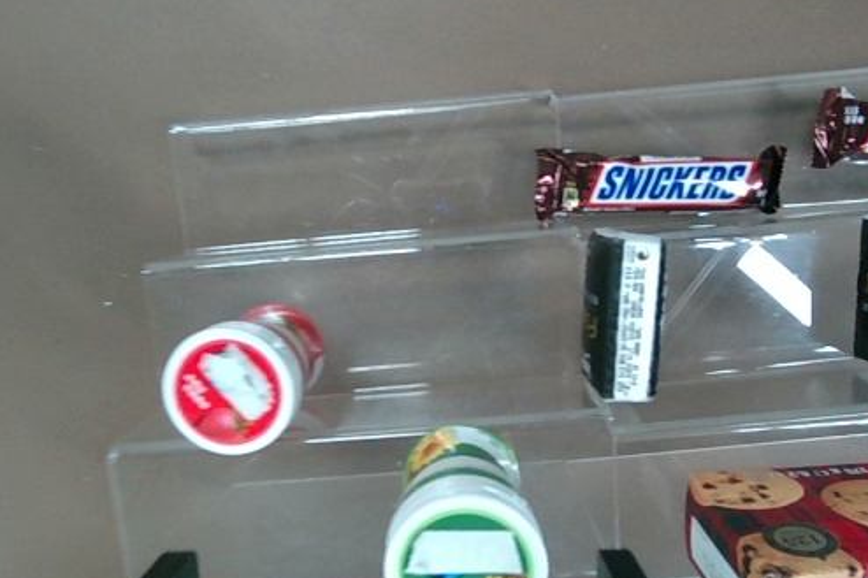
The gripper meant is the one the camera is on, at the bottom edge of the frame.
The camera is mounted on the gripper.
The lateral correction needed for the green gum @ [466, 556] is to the right.
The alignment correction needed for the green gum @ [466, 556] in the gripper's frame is 1.7 cm to the right and 3.2 cm down.
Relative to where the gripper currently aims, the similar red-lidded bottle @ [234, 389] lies 7.7 cm to the left and 1.1 cm up.
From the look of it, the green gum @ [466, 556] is 22.3 cm from the camera.
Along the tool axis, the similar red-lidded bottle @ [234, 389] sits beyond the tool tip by 12.6 cm.
